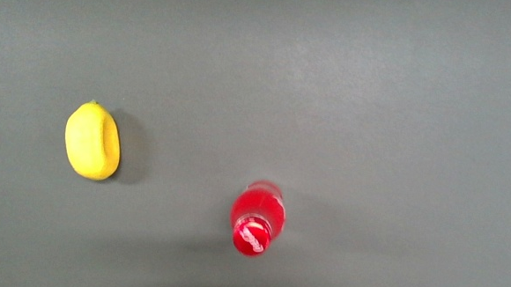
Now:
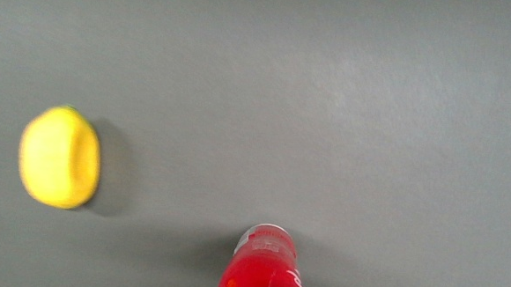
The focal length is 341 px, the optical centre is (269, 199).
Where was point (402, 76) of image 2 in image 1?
[343, 50]
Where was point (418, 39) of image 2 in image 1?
[352, 20]
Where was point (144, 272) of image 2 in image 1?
[164, 225]
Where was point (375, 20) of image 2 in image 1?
[317, 10]
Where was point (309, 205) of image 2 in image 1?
[284, 158]
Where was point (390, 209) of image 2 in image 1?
[346, 154]
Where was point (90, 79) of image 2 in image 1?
[105, 80]
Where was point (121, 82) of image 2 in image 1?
[129, 79]
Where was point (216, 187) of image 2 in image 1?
[211, 152]
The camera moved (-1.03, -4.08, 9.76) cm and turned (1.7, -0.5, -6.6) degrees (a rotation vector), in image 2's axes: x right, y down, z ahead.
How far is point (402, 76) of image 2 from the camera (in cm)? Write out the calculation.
In image 1: (343, 50)
Lens distortion: small
Corrected for the turn = (343, 50) rotated by (-1.7, 0.5, 6.6) degrees = (361, 71)
Disparity in x = 361 − 402 = -41 px
Pixels from centre = 361 − 269 = 92 px
Depth = (focal length × move right − pixels from centre × move ahead) ÷ disparity = (341 × (-1.03) − 92 × 9.76) ÷ (-41) = (-351.23 − 897.92) ÷ (-41) = -1249.15 ÷ (-41) = 30.5 cm
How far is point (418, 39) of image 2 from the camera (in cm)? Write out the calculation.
In image 1: (352, 20)
Lens distortion: small
Corrected for the turn = (352, 20) rotated by (-1.7, 0.5, 6.6) degrees = (373, 43)
Disparity in x = 373 − 418 = -45 px
Pixels from centre = 373 − 269 = 104 px
Depth = (focal length × move right − pixels from centre × move ahead) ÷ disparity = (341 × (-1.03) − 104 × 9.76) ÷ (-45) = (-351.23 − 1015.04) ÷ (-45) = -1366.27 ÷ (-45) = 30.4 cm
